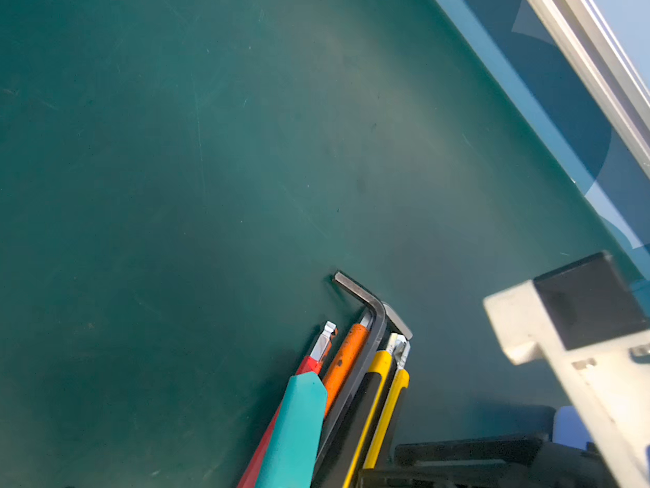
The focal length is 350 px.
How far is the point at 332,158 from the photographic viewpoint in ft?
0.88

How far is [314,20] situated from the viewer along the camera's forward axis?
11.75 inches

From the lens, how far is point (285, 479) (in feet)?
0.49

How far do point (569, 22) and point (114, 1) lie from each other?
417mm

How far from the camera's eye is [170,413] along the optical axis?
0.15 meters

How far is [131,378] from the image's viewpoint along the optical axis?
0.14m

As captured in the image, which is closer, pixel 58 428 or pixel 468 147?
pixel 58 428

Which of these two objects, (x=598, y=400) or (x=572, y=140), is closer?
(x=598, y=400)

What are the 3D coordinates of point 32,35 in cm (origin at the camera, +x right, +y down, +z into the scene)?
(-14.5, -9.8, 16.0)

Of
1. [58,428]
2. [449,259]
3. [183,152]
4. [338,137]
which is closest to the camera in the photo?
[58,428]

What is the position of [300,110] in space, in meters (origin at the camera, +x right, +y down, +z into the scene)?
(-0.020, -0.087, 0.261)

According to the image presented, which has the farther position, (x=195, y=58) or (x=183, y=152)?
(x=195, y=58)

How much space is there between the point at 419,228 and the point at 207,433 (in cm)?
22.0

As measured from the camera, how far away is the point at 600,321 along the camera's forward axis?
5.45 inches

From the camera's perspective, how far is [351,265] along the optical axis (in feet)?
0.81

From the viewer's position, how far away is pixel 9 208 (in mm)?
132

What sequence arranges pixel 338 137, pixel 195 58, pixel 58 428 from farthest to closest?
pixel 338 137 > pixel 195 58 > pixel 58 428

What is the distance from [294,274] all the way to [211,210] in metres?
0.06

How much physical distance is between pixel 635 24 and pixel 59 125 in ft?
1.73

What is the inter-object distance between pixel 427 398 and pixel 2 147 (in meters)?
0.29

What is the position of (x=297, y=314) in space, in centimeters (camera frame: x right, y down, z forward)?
(-1.8, 4.1, 21.0)

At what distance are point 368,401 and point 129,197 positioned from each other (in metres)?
0.16

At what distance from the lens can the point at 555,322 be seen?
142mm
